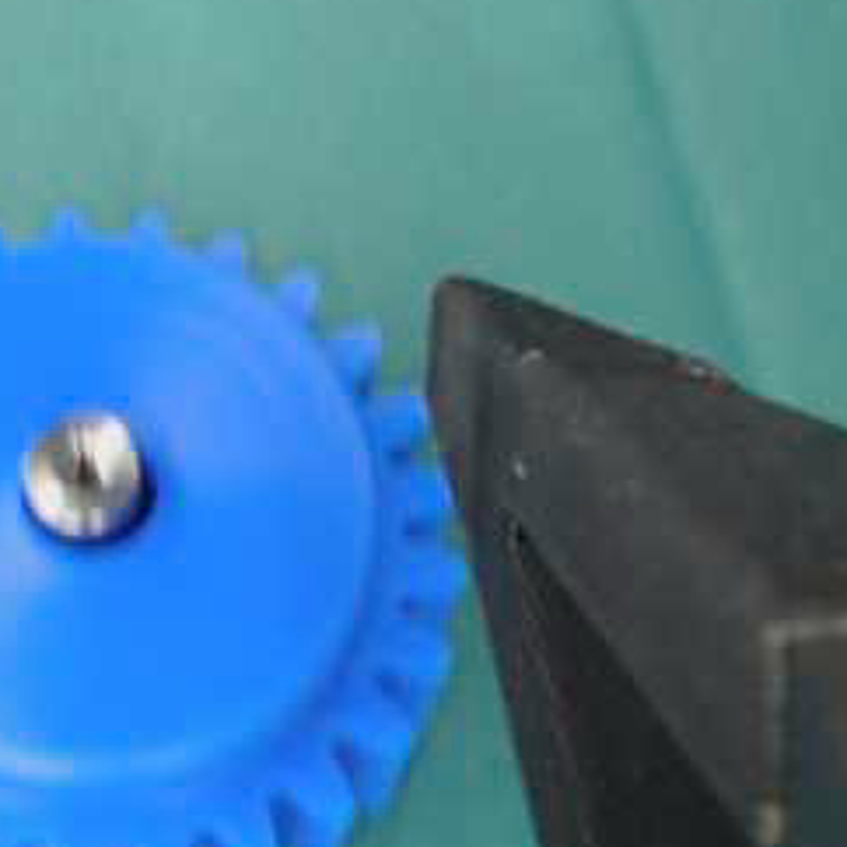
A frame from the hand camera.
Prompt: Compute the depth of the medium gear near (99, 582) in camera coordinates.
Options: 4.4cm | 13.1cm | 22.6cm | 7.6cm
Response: 22.6cm

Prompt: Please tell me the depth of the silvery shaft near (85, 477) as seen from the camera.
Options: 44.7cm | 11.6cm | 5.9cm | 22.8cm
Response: 22.8cm

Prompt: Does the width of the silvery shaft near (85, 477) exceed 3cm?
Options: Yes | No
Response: No

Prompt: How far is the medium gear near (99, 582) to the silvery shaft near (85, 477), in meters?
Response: 0.011m

